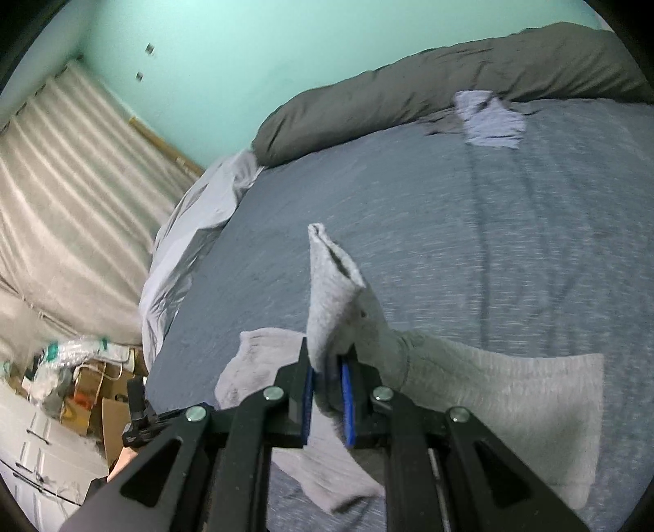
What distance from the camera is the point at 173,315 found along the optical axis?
86.1cm

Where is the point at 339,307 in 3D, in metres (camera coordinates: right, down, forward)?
(0.005, 0.010, 0.096)

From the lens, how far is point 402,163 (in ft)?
1.688

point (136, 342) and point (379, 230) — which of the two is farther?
point (136, 342)

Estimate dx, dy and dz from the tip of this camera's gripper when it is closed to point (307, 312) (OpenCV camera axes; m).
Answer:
(-0.034, 0.020, 0.329)

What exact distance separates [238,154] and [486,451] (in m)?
1.379

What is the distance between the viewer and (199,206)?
1119 mm

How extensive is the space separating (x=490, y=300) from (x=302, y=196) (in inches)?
23.03

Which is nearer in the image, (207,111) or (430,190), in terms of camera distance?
(430,190)

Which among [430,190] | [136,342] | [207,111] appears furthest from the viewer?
[136,342]

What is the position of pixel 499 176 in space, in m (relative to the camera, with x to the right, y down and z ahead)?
(0.313, -0.189, 0.342)

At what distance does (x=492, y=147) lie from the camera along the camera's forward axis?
1.245ft

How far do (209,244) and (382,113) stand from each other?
815 millimetres

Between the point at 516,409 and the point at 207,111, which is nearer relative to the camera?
the point at 516,409

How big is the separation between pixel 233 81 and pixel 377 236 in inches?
45.27

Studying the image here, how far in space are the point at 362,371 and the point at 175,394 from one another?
2.349ft

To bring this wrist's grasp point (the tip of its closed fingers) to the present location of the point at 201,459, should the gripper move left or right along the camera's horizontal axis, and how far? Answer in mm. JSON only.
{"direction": "left", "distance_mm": 38}

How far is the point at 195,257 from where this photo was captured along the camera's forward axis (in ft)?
3.010

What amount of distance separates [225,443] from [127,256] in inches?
66.79

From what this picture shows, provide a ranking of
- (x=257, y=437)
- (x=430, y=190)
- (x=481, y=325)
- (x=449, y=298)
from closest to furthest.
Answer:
(x=257, y=437)
(x=481, y=325)
(x=449, y=298)
(x=430, y=190)

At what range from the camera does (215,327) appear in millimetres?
621

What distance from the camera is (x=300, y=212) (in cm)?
66.6

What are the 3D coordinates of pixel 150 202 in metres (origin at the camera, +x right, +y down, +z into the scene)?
(-1.156, -0.519, 1.306)

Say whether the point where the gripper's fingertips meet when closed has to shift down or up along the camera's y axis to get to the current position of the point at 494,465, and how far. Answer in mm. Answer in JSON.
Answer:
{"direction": "down", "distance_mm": 18}

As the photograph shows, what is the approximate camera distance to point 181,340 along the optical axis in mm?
705

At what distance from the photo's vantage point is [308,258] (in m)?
0.535

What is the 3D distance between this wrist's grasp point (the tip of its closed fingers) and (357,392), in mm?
46
